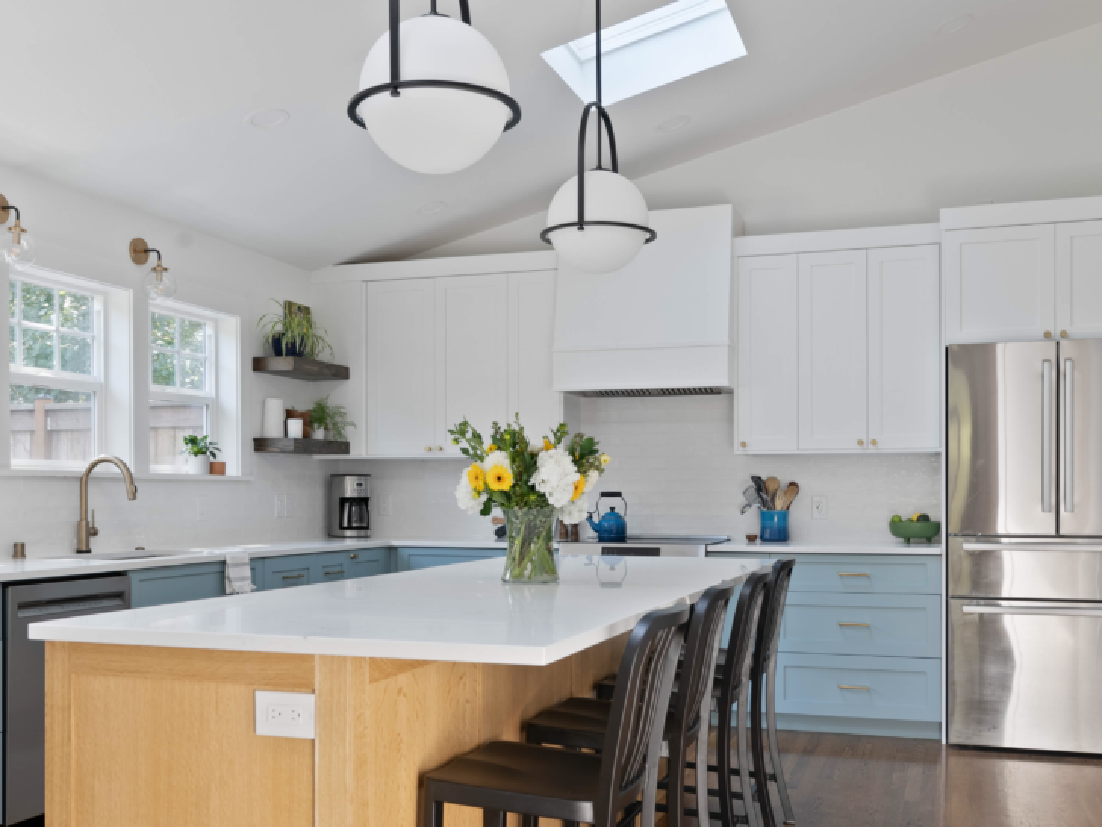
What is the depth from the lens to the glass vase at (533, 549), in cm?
317.8
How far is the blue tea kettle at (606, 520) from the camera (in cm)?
580.1
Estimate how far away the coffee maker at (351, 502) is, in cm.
644.5
